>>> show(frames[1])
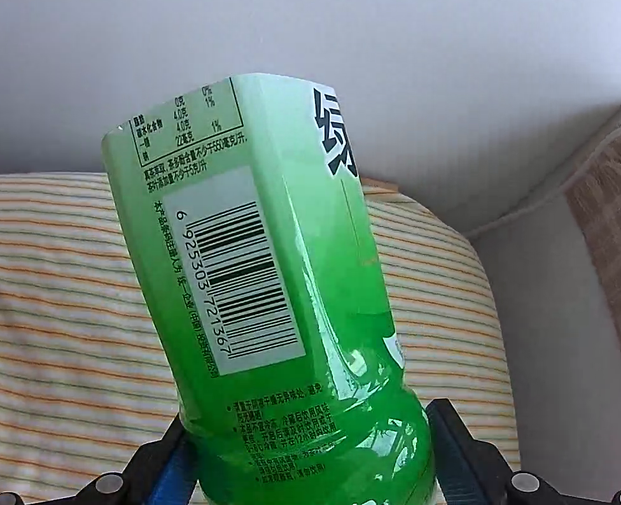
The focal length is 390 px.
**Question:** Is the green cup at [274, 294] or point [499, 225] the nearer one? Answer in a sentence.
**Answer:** Comparing how far the green cup at [274, 294] and point [499, 225] are from the camera, the nearer is the green cup at [274, 294].

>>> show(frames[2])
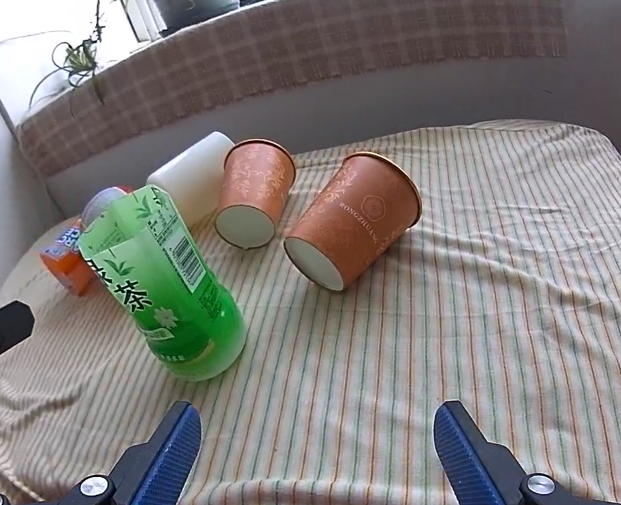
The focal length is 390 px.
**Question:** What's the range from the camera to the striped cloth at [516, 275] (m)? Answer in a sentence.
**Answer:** The estimated depth of the striped cloth at [516, 275] from the camera is 0.234 m.

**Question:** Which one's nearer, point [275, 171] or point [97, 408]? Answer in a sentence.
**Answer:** From the camera's viewpoint, the closer of point [275, 171] and point [97, 408] is point [97, 408].

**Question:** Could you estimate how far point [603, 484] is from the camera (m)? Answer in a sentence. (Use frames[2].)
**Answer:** The estimated depth of point [603, 484] from the camera is 0.124 m.

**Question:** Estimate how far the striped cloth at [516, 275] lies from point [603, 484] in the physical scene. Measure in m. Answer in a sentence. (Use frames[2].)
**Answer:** The distance of point [603, 484] from the striped cloth at [516, 275] is about 0.145 m.

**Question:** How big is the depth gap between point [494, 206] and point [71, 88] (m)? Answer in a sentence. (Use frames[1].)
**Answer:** The front-to-back separation from point [71, 88] back to point [494, 206] is 0.165 m.

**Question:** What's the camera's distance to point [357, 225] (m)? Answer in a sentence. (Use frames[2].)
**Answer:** The estimated depth of point [357, 225] from the camera is 0.251 m.

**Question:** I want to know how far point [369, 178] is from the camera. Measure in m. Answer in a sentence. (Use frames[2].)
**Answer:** The depth at point [369, 178] is 0.262 m.

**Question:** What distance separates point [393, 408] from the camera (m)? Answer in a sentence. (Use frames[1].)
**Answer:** In camera coordinates, point [393, 408] has a depth of 0.088 m.

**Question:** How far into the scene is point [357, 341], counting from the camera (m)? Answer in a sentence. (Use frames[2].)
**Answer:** The estimated depth of point [357, 341] from the camera is 0.239 m.

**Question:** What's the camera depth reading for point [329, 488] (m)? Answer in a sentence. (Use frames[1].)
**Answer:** Looking through the camera, point [329, 488] is about 0.078 m away.

